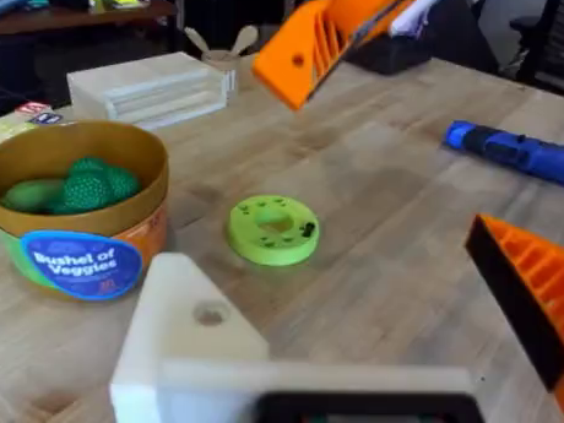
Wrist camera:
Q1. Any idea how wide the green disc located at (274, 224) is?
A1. My estimate is 87 millimetres.

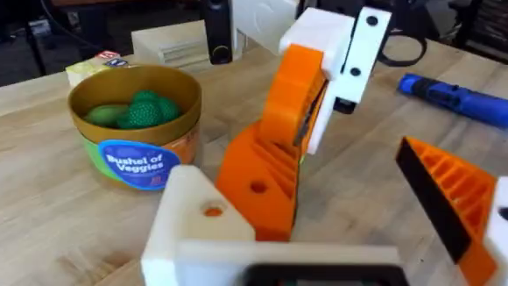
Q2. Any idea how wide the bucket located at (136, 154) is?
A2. My estimate is 119 millimetres.

